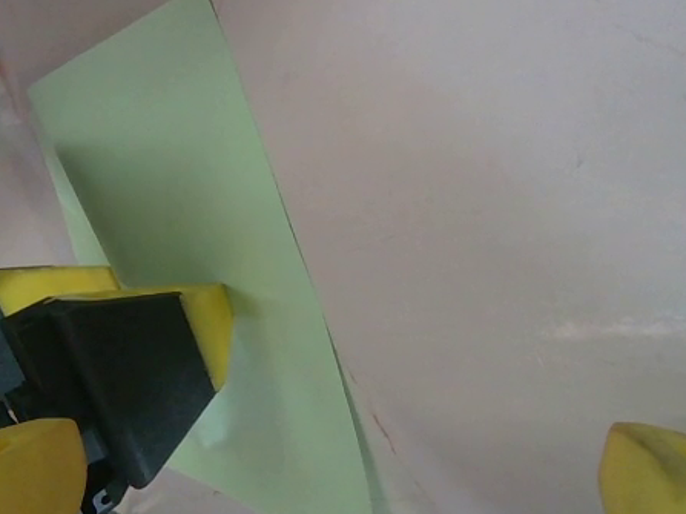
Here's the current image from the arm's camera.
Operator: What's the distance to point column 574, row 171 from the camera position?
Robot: 11.0 cm
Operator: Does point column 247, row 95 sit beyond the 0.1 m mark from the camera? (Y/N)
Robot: Y
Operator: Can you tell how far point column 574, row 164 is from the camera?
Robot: 11.0 cm
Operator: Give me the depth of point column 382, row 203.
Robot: 14.8 cm
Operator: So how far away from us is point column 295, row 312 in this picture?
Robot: 19.5 cm
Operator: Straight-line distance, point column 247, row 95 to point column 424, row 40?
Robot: 6.4 cm
